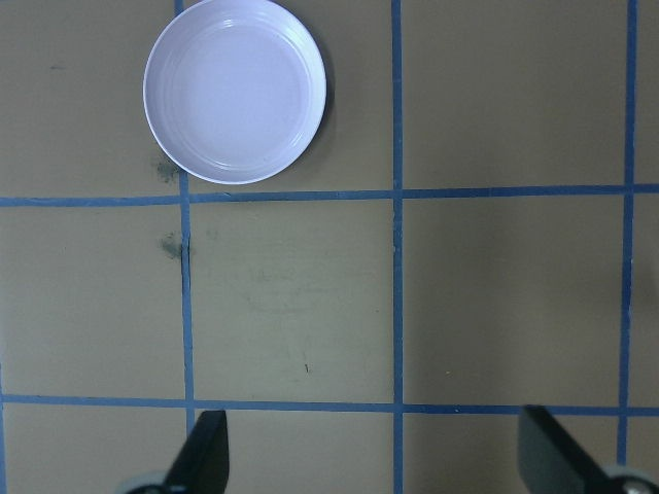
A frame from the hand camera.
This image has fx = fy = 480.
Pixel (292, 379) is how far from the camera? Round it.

Approximately 54 cm.

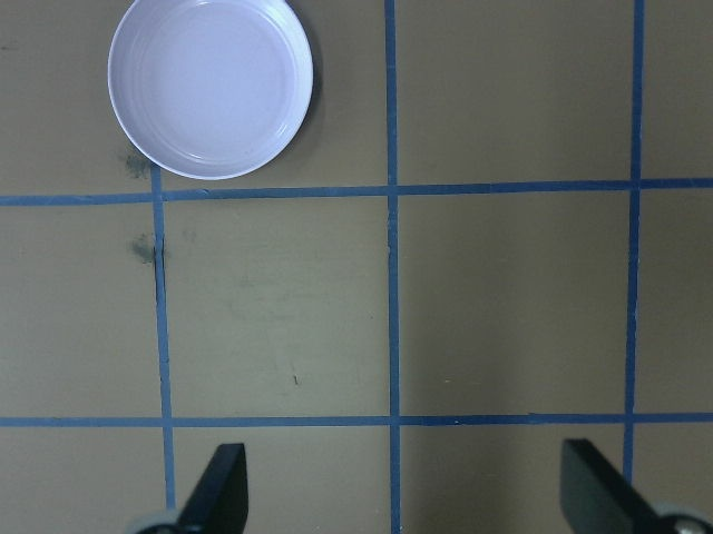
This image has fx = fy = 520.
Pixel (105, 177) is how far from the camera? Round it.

Approximately 53 cm.

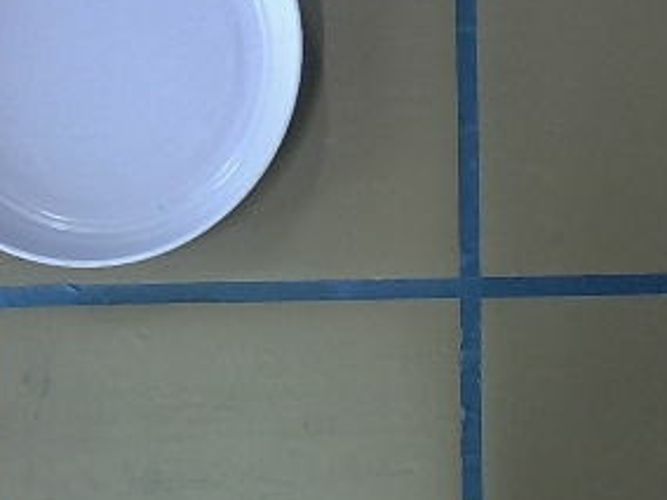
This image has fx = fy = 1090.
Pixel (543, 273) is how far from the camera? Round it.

Approximately 51 cm.

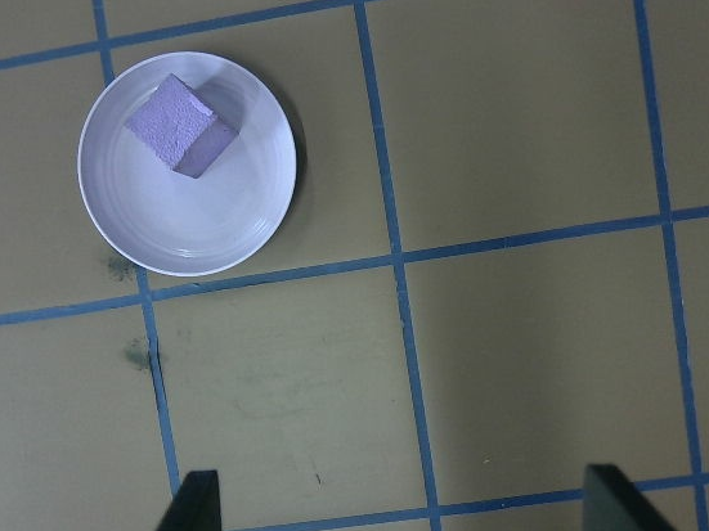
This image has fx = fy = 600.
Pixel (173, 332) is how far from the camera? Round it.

Approximately 56 cm.

